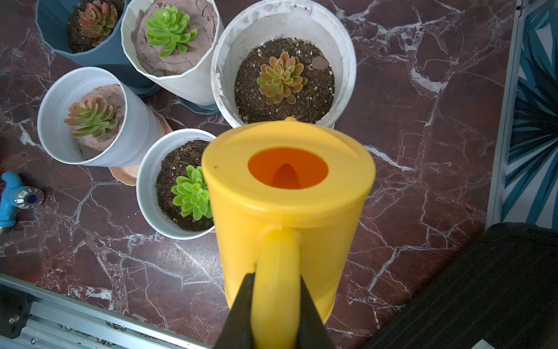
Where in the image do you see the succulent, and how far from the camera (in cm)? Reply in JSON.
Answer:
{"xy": [281, 77], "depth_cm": 24.7}

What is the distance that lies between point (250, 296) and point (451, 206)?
408mm

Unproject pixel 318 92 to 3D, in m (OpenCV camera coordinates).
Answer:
(0.059, -0.098, 0.262)

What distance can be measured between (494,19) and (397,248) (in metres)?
0.423

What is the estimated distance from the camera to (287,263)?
6.7 centimetres

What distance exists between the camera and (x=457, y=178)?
0.335 meters

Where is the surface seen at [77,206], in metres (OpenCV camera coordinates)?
(-0.387, 0.065, 0.384)

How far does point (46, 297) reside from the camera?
0.372 metres

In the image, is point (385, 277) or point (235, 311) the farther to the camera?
point (385, 277)

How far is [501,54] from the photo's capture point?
347 mm

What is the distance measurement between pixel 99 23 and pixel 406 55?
51.0 cm

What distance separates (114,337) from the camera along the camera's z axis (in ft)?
1.167

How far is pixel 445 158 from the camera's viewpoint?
339mm

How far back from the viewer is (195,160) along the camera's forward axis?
278mm

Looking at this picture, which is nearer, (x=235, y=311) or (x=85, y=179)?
(x=235, y=311)

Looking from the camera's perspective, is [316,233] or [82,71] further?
[82,71]

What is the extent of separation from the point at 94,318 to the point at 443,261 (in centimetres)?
62.7

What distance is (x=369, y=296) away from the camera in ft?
1.079
